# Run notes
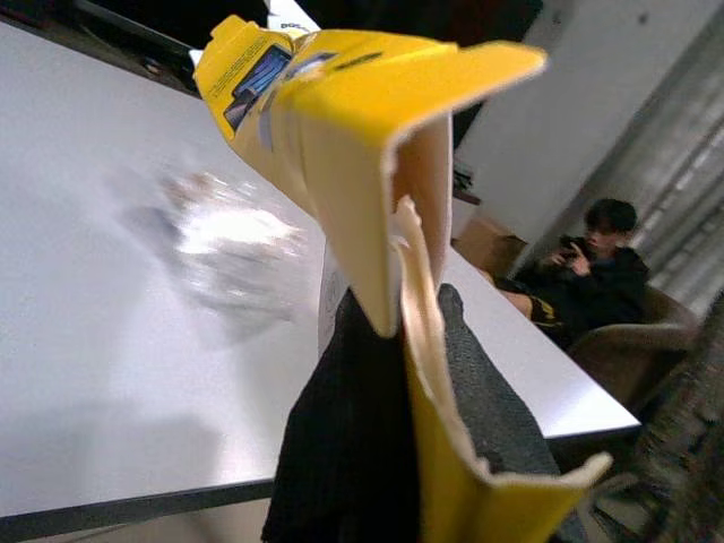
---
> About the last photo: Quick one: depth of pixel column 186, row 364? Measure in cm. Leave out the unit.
25.5
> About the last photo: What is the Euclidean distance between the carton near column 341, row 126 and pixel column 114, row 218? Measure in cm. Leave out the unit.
31.8
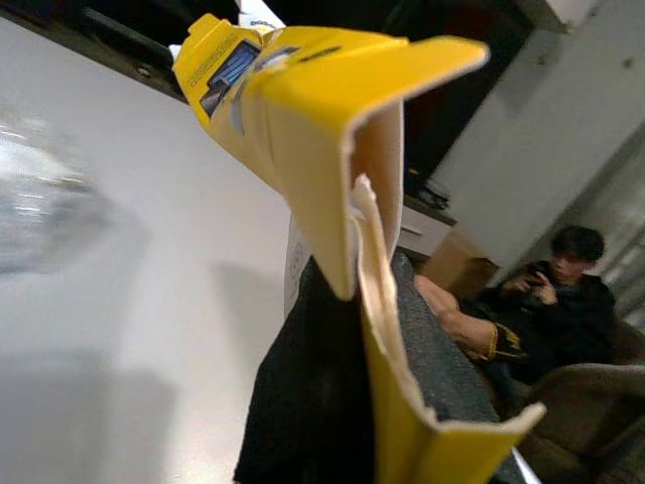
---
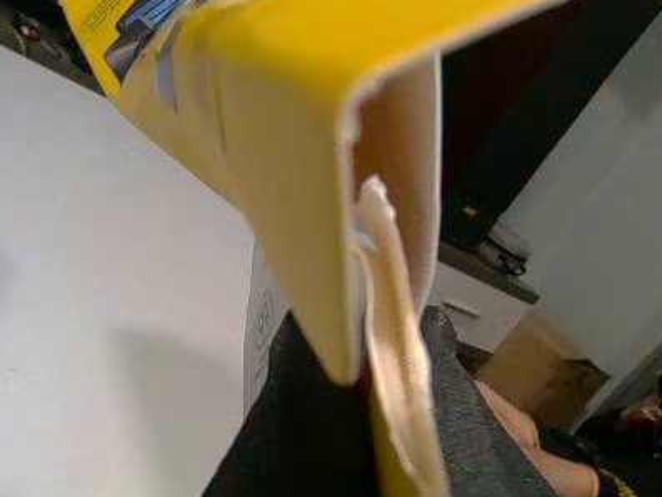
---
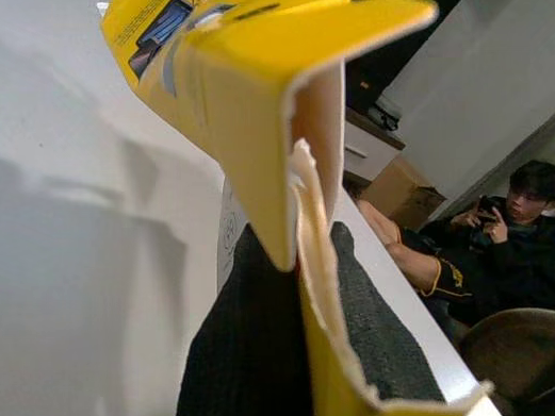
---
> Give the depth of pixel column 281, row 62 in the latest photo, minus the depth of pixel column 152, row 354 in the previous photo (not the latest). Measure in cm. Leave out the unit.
-30.0
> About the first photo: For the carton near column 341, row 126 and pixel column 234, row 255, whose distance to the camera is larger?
pixel column 234, row 255
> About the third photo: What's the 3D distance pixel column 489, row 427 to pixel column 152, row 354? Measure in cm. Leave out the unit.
32.1
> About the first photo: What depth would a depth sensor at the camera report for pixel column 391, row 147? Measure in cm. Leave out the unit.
6.3
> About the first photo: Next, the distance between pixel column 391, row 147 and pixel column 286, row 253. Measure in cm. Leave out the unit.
33.4
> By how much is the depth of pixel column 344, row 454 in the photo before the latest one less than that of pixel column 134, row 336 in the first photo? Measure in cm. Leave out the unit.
18.5
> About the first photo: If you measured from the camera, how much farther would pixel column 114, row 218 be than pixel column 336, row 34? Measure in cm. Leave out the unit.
21.2
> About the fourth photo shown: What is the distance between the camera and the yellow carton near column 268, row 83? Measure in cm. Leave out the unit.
6.8
